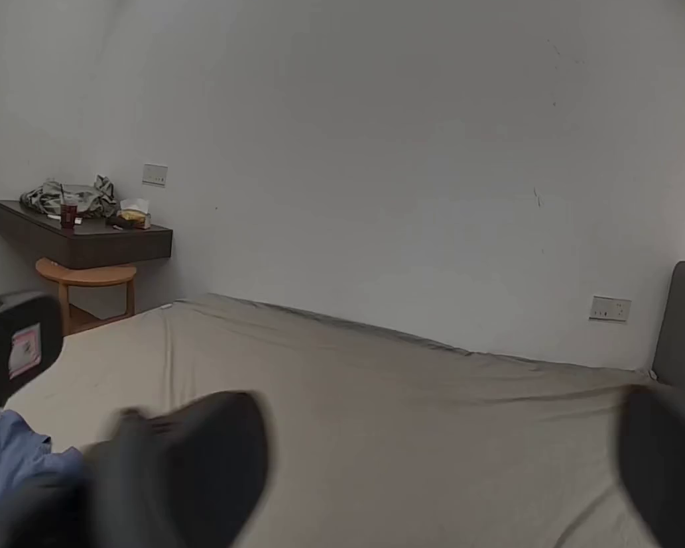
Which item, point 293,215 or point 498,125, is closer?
point 498,125

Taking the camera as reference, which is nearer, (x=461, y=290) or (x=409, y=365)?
(x=409, y=365)

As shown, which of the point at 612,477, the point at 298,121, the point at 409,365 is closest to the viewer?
the point at 612,477

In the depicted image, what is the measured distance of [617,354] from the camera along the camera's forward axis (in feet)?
4.166

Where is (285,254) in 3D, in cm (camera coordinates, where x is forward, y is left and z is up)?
(163.1, 24.7, 8.1)

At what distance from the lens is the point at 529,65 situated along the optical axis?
1.212 m

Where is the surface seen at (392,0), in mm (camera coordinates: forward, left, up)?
(1337, -154, 1171)

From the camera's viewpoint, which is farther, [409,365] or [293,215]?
[293,215]

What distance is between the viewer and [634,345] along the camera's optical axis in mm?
1240

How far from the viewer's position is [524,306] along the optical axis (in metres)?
1.364

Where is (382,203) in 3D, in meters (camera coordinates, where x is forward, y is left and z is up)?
(1.473, -0.154, 0.277)

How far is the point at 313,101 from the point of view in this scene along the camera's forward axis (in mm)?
1501

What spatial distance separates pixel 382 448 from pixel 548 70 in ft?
4.784

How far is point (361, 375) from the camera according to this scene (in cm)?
115.7

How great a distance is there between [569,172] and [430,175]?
0.559 meters

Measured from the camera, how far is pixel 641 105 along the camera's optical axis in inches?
42.69

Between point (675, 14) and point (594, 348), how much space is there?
161.2 cm

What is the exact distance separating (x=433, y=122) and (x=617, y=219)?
84.8 cm

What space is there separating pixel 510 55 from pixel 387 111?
560 mm

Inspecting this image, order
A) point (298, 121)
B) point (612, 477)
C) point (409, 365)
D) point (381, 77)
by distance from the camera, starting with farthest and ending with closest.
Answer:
point (298, 121) > point (381, 77) > point (409, 365) > point (612, 477)

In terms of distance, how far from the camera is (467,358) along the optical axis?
1363 mm

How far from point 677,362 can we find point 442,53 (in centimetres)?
155.4

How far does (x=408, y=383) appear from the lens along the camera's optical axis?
112.4cm
